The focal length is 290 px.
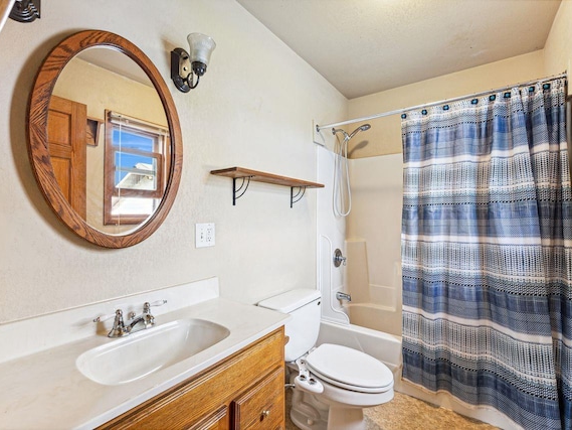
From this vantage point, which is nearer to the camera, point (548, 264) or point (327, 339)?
point (548, 264)

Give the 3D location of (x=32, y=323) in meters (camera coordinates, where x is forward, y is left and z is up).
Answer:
(0.86, 0.78, -0.34)

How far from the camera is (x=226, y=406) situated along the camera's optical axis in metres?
0.92

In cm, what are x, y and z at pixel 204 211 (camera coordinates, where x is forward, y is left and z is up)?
(141, 41, 1)

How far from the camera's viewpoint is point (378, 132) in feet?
9.11

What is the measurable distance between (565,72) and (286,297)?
1995mm

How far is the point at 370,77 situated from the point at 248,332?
2.34m

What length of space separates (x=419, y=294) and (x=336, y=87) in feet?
6.26

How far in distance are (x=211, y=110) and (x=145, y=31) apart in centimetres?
41

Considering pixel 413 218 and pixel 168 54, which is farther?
pixel 413 218

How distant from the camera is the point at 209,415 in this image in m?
0.86

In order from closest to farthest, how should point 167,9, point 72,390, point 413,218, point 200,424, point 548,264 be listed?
point 72,390
point 200,424
point 167,9
point 548,264
point 413,218

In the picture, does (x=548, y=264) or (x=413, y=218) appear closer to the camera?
(x=548, y=264)

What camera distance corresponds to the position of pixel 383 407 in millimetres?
1900

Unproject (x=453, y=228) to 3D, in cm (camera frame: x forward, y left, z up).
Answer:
(190, -110, -9)

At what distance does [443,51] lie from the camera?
213 cm

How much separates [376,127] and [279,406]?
8.07 ft

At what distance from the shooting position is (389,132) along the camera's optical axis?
2.72 meters

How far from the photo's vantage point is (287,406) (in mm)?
1852

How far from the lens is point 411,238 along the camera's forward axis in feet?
6.68

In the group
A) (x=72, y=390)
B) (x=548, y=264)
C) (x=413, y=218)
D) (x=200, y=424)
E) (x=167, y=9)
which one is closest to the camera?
(x=72, y=390)

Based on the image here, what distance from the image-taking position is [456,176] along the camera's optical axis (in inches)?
74.8

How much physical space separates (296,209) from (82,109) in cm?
139
